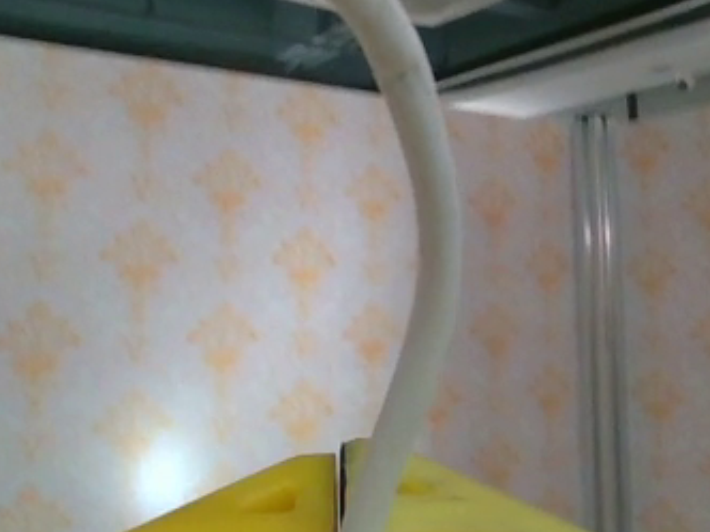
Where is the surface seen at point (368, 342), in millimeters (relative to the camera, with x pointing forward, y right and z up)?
(750, 12, -66)

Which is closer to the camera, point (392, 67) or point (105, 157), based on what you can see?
point (392, 67)

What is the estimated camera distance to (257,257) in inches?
27.23

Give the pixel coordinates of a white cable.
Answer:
[420, 199]

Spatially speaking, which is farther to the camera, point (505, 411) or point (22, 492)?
point (505, 411)

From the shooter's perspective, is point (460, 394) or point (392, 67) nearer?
point (392, 67)

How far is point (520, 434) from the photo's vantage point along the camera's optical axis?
0.84 meters

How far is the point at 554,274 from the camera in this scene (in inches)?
34.41

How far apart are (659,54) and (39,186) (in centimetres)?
338.4

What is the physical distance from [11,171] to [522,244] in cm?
49.2

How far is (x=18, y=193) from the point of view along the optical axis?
1.929 ft

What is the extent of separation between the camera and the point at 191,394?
2.163ft

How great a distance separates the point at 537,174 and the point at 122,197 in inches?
17.12

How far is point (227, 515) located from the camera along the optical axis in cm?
7.7

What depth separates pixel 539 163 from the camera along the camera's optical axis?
865 millimetres

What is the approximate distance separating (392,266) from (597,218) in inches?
9.82

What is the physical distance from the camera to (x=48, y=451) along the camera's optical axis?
0.60 metres

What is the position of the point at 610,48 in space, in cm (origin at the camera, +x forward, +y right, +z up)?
(356.6, 110.6, 94.3)
